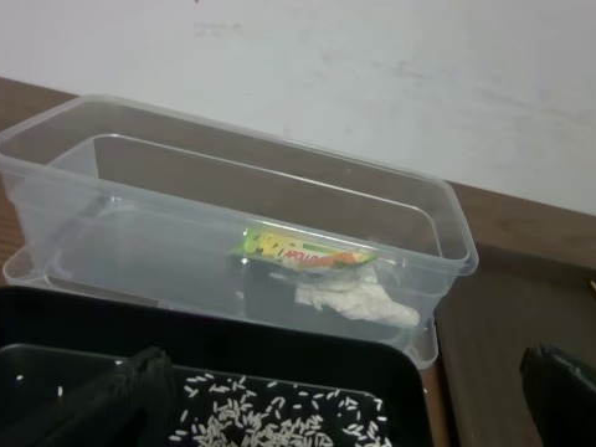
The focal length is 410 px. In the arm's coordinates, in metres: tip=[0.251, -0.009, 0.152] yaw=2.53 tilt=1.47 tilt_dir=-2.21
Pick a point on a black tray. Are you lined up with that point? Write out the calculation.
Black tray: pixel (51, 337)
Spot straight below the gripper: below the image
Gap right in the image: about -0.144 m
Gap up in the image: about 0.106 m
Image right, in the arm's axes = (cos(yaw), sin(yaw)) = (cos(2.53), sin(2.53)) = (-0.819, 0.574)
Image up, in the arm's axes = (-sin(yaw), cos(yaw)) = (-0.574, -0.819)
Move = gap right * image right + gap up * image up = -0.144 * (-0.819, 0.574) + 0.106 * (-0.574, -0.819) = (0.057, -0.169) m
New position = tip + move = (0.251, -0.009) + (0.057, -0.169) = (0.308, -0.178) m
Length of the move = sqrt(0.057^2 + (-0.169)^2) = 0.178 m
Lined up (within 0.02 m)? 0.178 >= 0.02, so no
